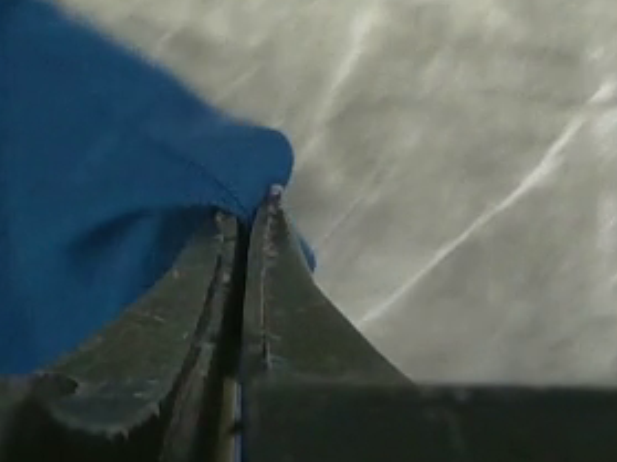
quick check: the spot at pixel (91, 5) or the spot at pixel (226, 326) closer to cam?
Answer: the spot at pixel (226, 326)
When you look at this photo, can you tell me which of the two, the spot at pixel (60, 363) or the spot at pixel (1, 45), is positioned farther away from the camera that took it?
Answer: the spot at pixel (1, 45)
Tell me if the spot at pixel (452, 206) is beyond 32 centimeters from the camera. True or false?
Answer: false
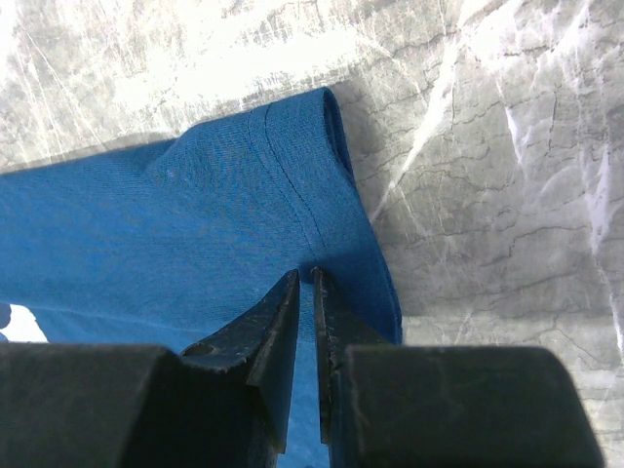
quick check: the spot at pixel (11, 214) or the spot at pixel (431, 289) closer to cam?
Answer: the spot at pixel (431, 289)
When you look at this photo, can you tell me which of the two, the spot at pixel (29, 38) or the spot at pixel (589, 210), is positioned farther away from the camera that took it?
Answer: the spot at pixel (29, 38)
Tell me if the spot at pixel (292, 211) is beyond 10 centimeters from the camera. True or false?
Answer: true
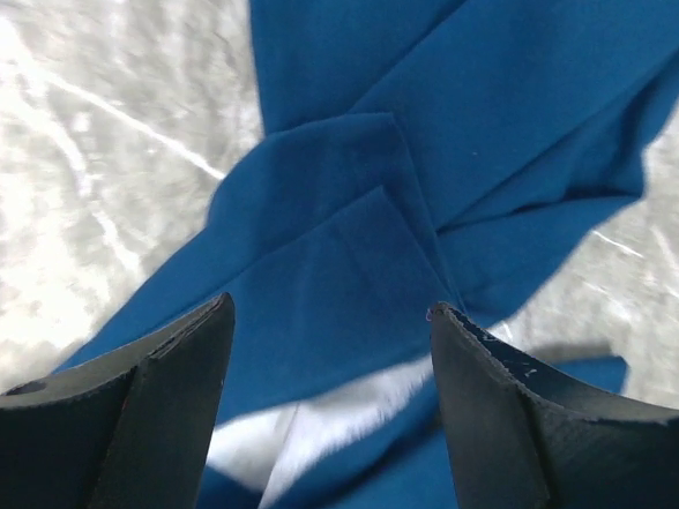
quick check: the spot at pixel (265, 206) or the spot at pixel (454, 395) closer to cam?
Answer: the spot at pixel (454, 395)
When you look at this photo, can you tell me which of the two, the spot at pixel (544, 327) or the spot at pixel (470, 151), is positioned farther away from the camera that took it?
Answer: the spot at pixel (544, 327)
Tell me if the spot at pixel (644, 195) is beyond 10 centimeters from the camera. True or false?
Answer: true
